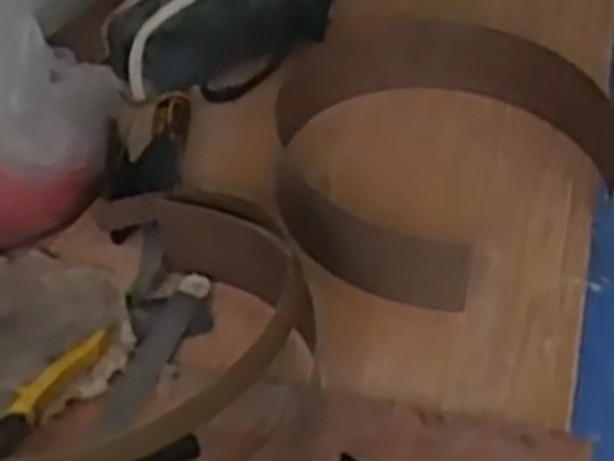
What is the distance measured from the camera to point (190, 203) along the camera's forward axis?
1.000 metres

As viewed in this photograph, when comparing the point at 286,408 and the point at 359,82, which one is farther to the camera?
the point at 359,82

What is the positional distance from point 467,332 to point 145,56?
1.523ft

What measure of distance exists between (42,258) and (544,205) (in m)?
0.474

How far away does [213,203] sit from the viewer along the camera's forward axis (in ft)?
3.275

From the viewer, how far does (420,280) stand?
101.3 cm

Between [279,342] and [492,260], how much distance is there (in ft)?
0.756

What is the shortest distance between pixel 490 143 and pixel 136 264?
0.375 meters

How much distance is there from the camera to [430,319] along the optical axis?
1007mm

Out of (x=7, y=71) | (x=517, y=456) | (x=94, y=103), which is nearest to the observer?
(x=517, y=456)

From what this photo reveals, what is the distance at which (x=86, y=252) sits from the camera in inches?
41.72

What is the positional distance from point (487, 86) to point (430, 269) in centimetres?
30.0

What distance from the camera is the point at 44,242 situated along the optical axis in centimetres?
107.5

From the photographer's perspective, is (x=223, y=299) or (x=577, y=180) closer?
(x=223, y=299)

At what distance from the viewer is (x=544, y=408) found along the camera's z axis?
940 millimetres

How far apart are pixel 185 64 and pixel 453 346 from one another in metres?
0.459

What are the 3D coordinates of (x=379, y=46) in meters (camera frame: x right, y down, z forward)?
(0.075, -0.188, 1.198)

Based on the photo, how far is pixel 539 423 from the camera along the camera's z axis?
934 millimetres

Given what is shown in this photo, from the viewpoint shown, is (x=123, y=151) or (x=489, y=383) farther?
(x=123, y=151)

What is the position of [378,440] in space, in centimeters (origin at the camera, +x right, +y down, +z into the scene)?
(5.6, 16.5, 90.4)

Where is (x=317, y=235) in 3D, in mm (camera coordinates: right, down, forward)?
(10, 5, 1015)

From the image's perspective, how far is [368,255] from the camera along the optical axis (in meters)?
1.008

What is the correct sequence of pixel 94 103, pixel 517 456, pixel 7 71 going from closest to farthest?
pixel 517 456 → pixel 7 71 → pixel 94 103
